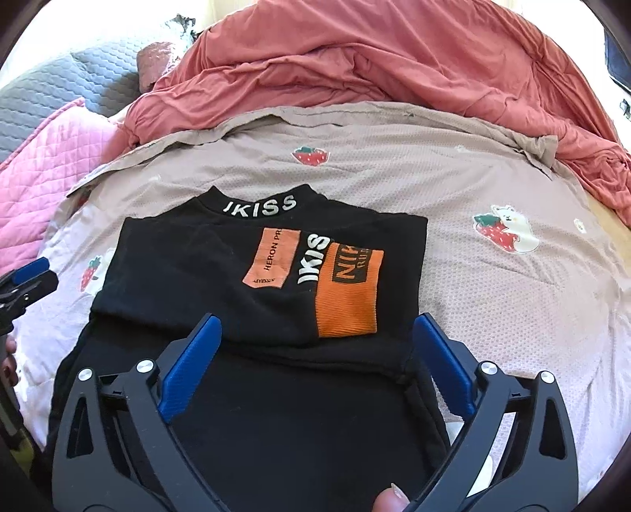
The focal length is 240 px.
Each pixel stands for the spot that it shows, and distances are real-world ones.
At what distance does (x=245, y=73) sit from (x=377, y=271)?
52.2 centimetres

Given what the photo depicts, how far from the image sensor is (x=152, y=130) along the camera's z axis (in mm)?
473

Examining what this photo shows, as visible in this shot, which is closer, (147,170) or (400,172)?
(400,172)

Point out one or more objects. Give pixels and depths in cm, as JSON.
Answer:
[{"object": "bed sheet", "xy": [493, 315], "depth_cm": 17.7}]

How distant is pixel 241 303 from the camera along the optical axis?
19.4 centimetres

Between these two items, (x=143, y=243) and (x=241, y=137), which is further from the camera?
(x=241, y=137)

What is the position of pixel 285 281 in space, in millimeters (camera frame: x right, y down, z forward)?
(-26, 27, 214)

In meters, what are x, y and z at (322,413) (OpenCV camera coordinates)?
(0.005, 0.115, 0.143)

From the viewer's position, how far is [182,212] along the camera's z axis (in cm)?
29.8

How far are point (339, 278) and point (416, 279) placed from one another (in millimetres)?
70

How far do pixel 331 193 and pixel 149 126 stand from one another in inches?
22.02

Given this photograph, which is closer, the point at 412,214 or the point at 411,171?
the point at 412,214

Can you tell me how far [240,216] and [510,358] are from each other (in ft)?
1.075

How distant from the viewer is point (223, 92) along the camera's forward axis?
0.432 m

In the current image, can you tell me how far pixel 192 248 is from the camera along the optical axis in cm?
24.1

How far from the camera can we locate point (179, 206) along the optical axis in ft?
1.005

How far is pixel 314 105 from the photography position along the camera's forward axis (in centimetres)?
48.1

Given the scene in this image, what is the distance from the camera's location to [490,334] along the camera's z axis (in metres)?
0.166
